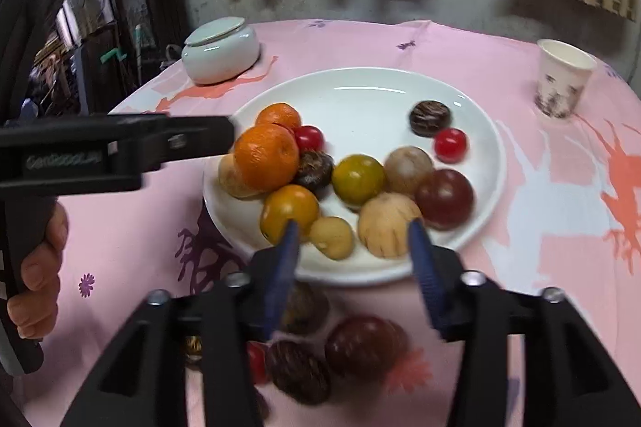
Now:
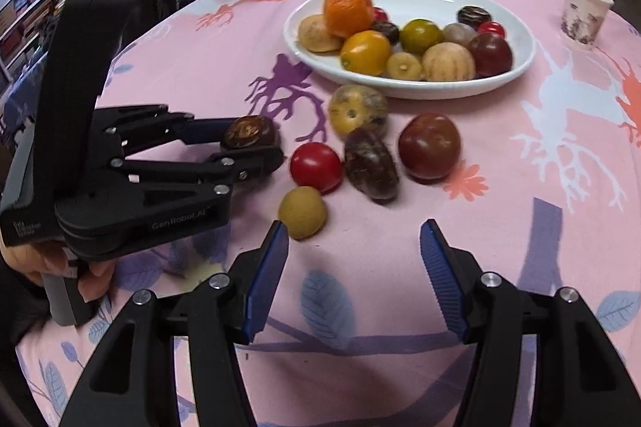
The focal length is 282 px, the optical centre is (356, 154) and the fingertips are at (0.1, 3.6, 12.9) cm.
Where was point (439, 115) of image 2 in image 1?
[370, 321]
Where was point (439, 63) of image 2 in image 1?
[375, 235]
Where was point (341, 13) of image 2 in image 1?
[255, 170]
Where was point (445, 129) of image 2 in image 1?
[374, 343]
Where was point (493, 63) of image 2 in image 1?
[447, 214]
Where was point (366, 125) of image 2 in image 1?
[290, 327]
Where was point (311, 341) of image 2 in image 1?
out of view
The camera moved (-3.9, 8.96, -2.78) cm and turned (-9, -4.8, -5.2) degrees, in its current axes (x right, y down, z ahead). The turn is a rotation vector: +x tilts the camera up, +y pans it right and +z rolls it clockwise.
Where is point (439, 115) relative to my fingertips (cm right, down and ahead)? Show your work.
In image 1: (370, 321)
Lens distortion: too large to triangulate
Depth ≈ 16.3 cm
Right of the camera ≈ 5.0 cm
Down from the camera ≈ -2.4 cm
Offset = (right, down, depth) - fingertips = (5.0, -2.4, 16.3) - (0.1, 3.6, 12.9) = (4.9, -6.0, 3.4) cm
Would the fingertips close on that exact spot? no
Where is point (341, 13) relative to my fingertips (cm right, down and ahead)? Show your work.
In image 1: (255, 170)
Lens distortion: too large to triangulate
Depth ≈ 20.7 cm
Right of the camera ≈ -1.2 cm
Down from the camera ≈ -11.4 cm
Offset = (right, down, depth) - fingertips = (-1.2, -11.4, 20.7) - (0.1, 3.6, 12.9) = (-1.3, -15.0, 7.8) cm
Would the fingertips close on that exact spot? no
